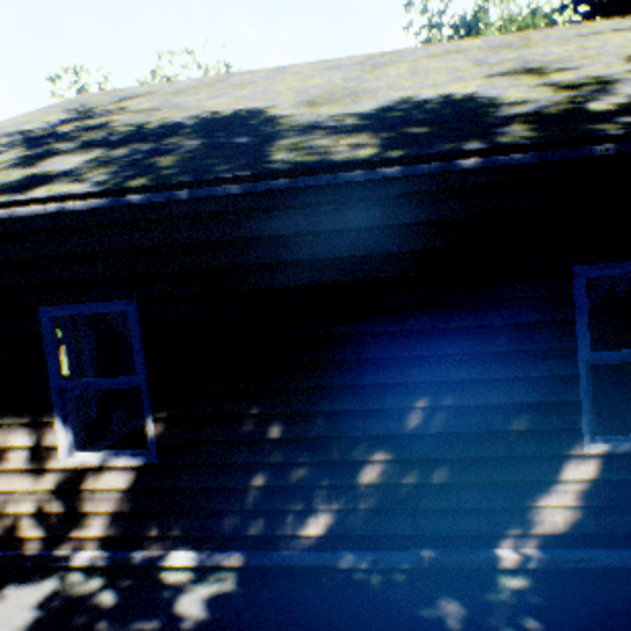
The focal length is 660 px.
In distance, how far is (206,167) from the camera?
492cm

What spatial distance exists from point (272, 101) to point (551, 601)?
5742 millimetres

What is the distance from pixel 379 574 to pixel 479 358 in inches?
86.9

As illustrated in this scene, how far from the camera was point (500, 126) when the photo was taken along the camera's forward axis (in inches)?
177

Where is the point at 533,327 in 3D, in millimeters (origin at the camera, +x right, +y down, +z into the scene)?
(1858, 104, 5423)

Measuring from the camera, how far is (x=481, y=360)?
5591mm

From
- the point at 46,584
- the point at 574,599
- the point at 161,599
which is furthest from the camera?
the point at 46,584

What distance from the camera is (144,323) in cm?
644

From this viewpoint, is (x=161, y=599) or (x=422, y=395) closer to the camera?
(x=422, y=395)

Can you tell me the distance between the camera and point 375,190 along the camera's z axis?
563 cm

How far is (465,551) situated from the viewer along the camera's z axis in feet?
19.2

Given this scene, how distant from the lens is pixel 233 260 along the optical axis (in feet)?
20.0

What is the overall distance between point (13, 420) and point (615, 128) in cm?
618

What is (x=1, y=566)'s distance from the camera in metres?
7.37

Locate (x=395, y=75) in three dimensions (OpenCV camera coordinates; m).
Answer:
(0.98, -2.92, 7.79)

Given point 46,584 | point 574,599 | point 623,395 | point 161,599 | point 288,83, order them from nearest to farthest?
1. point 574,599
2. point 161,599
3. point 46,584
4. point 288,83
5. point 623,395

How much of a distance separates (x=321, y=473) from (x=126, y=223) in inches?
116

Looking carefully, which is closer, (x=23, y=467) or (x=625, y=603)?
(x=625, y=603)

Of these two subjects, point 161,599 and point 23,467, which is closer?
point 161,599

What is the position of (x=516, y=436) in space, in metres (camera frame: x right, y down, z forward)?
(1.76, 1.05, 5.61)

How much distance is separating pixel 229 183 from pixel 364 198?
1435mm

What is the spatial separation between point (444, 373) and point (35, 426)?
412cm

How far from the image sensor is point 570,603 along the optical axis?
5200mm
